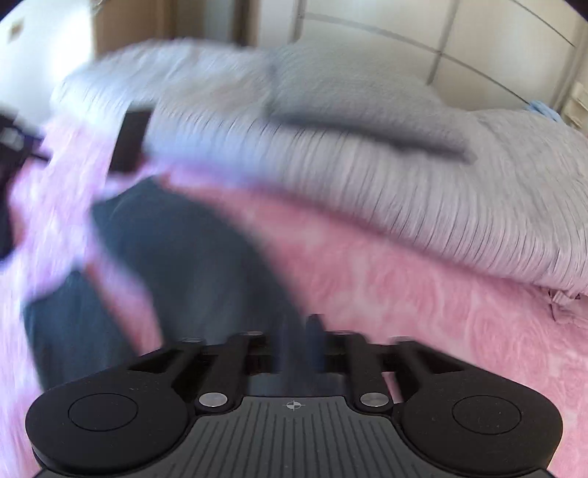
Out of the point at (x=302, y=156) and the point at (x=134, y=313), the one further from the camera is the point at (x=302, y=156).
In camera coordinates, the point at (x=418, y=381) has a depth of 6 centimeters.
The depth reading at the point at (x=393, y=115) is 37 centimeters.
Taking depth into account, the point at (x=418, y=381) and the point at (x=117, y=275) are 35 centimeters apart.
